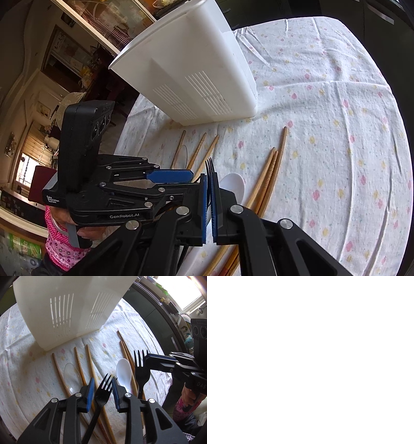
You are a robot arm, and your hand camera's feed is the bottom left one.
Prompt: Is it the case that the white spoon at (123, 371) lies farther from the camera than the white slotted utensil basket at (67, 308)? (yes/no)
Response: yes

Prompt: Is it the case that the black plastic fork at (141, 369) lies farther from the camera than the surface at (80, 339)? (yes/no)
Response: no

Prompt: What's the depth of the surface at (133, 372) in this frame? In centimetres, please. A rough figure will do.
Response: 17cm

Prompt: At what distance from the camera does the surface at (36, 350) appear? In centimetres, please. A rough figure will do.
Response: 11cm

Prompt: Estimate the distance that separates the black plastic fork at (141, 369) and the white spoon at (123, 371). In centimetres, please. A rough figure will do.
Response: 5cm

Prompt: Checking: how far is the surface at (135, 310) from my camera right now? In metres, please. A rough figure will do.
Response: 0.28m

